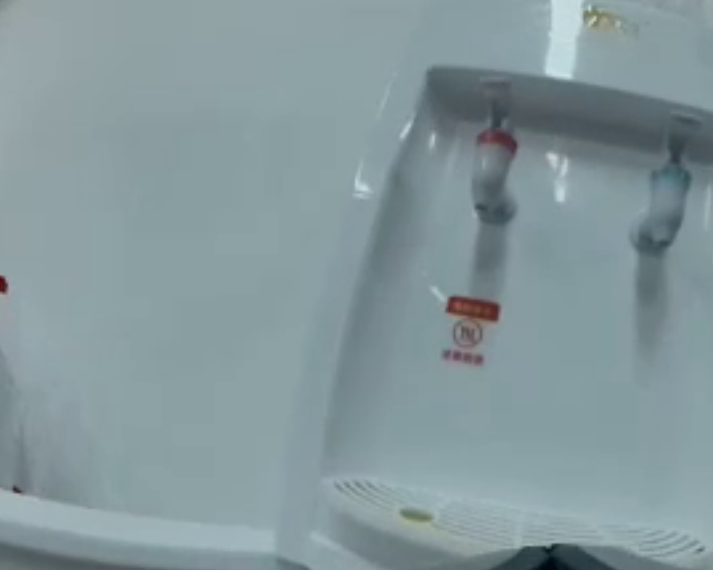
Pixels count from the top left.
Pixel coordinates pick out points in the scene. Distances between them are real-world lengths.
- What's the length of the vector from the point at (624, 311) to the point at (560, 6)?
- 248mm.
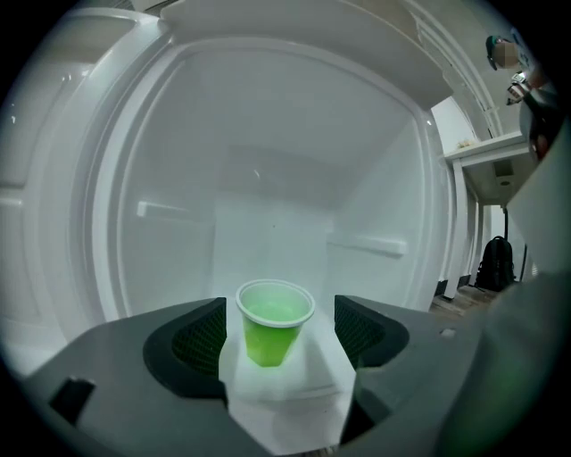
- What's the length of the vector from the point at (277, 188) to the point at (287, 186)?
- 17mm.
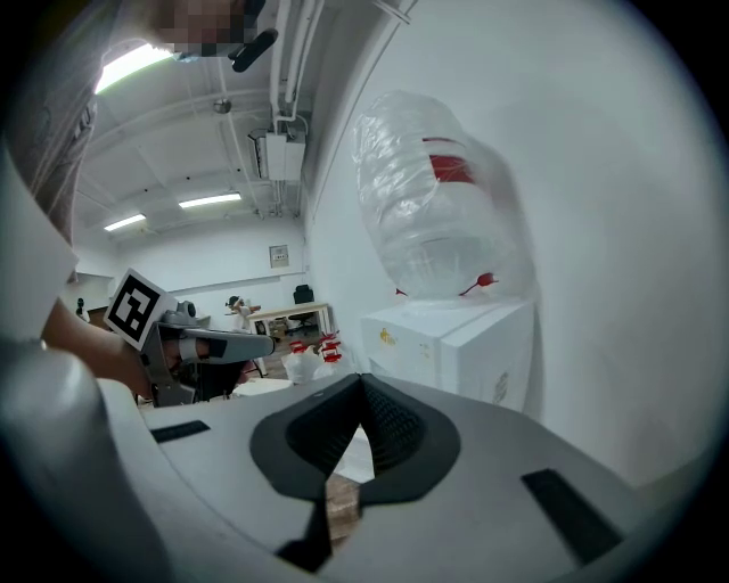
- What's the length of the vector from the point at (313, 208) to the point at (335, 246)?
- 1321mm.
